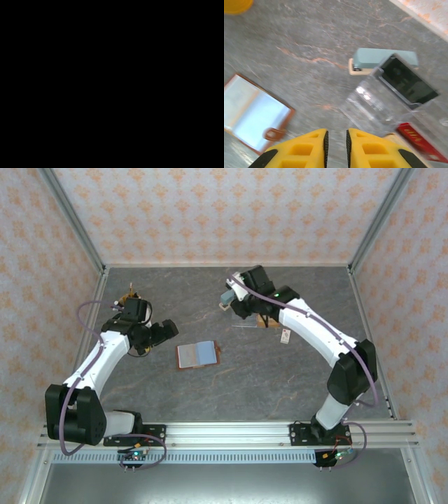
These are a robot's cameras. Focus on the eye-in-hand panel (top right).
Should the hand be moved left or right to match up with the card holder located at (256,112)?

Left, I think.

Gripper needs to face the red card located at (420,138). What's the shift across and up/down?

Go 13.8 cm right and 11.0 cm down.

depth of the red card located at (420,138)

22.7 cm.

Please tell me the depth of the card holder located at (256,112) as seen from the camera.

The card holder located at (256,112) sits about 27.4 cm away.

